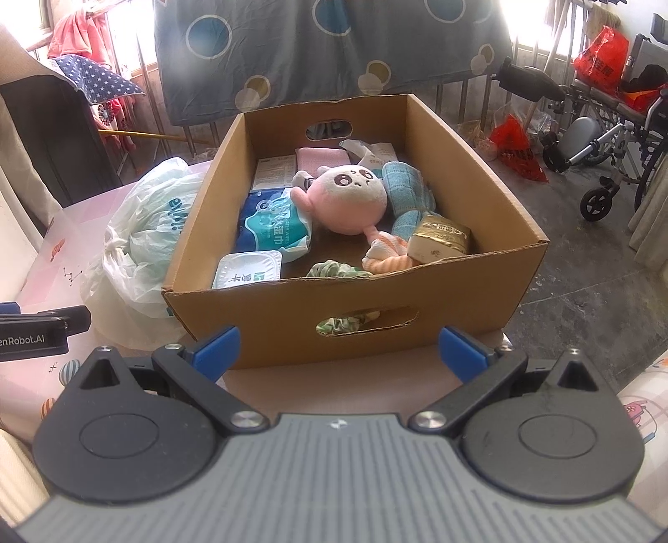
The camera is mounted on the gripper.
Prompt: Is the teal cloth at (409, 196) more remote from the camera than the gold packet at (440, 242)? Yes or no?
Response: yes

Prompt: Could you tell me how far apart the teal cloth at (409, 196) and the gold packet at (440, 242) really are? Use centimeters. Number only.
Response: 11.7

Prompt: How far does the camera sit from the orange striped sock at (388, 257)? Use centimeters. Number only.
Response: 30.9

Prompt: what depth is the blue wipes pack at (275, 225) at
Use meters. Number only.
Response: 0.346

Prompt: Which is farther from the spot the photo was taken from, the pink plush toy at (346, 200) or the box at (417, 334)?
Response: pink plush toy

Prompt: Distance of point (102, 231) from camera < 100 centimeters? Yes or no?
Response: yes

